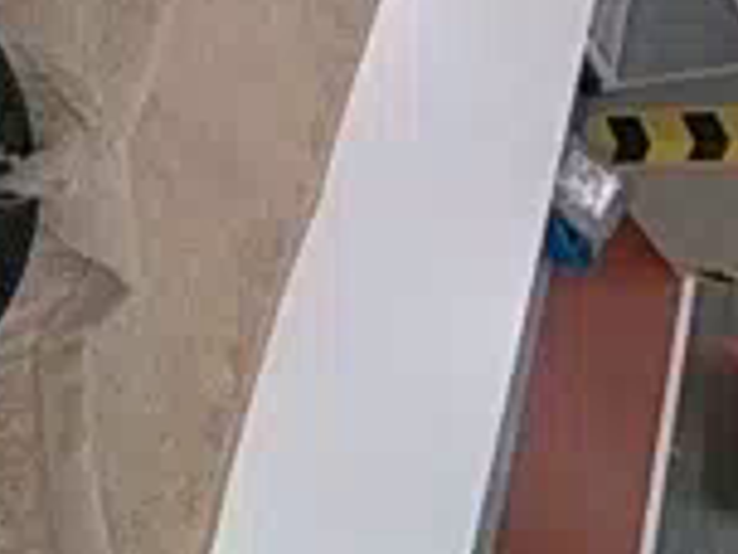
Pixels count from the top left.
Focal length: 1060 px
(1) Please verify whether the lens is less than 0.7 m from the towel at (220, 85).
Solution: Yes
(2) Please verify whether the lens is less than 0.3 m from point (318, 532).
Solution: No
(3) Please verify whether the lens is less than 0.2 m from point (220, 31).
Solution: No
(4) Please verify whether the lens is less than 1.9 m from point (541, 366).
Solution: No
